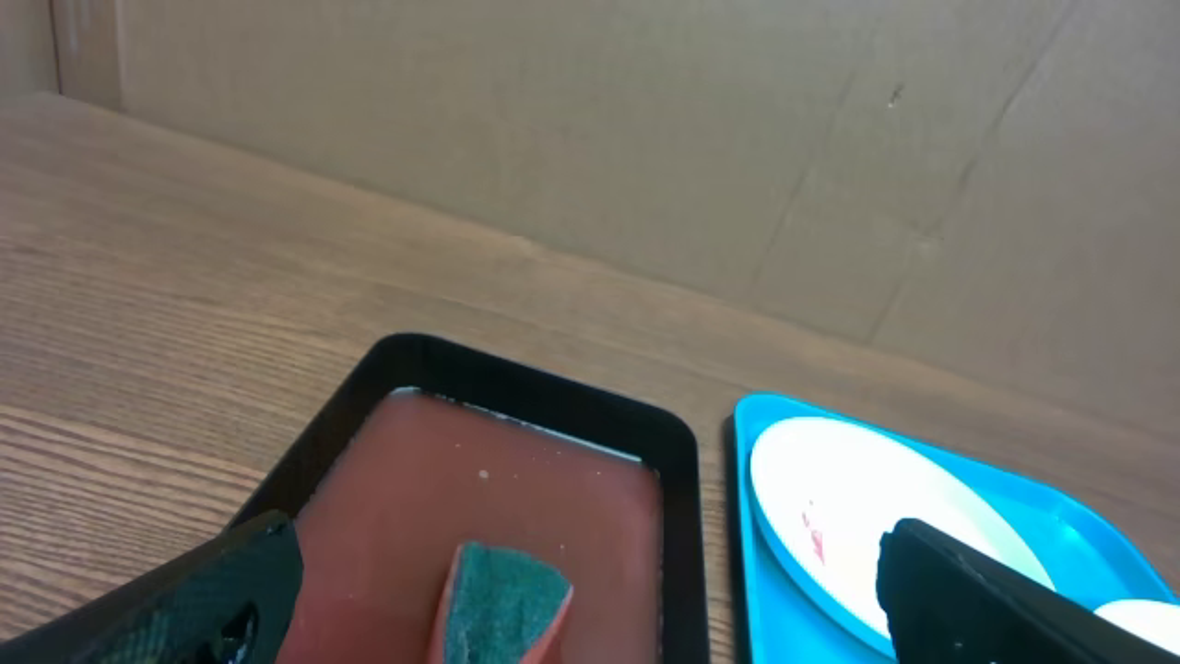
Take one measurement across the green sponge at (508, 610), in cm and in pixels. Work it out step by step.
Real size: about 4.5 cm
Edges: (449, 600), (562, 620)
Apparent size = sqrt((562 - 449)^2 + (620 - 600)^2) = 115 px
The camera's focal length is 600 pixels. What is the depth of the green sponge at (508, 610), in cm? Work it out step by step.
Depth = focal length * real size / apparent size = 600 * 4.5 / 115 = 23.5 cm
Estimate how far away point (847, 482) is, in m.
0.408
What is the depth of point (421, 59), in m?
0.550
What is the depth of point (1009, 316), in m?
0.623
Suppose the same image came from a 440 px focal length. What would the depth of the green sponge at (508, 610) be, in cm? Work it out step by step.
Depth = focal length * real size / apparent size = 440 * 4.5 / 115 = 17.2 cm
